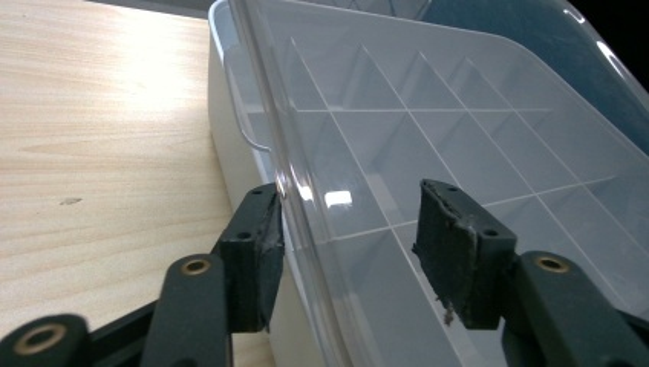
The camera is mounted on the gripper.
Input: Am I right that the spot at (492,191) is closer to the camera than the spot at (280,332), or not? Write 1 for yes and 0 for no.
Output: 0
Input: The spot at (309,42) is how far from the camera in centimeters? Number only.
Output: 22.7
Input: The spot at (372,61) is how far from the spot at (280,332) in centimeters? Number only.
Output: 19.5
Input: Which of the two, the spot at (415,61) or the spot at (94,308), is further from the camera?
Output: spot at (415,61)
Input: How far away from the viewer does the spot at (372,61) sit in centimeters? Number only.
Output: 24.8
